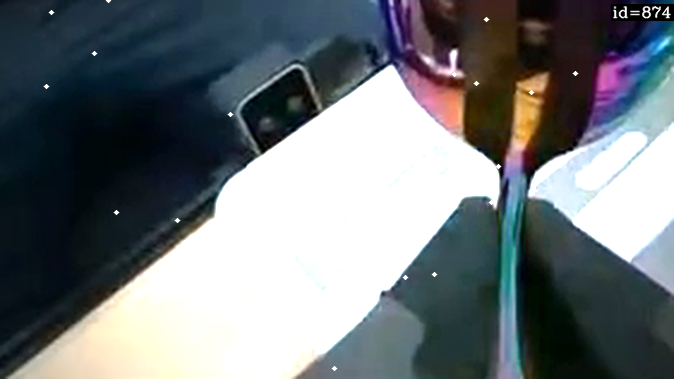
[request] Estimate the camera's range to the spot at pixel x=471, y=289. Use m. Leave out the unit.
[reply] 0.077
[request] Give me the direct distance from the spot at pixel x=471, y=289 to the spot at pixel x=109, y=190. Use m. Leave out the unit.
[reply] 0.644
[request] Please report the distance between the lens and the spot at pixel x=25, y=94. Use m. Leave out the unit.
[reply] 0.661
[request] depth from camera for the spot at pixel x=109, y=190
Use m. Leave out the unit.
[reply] 0.688
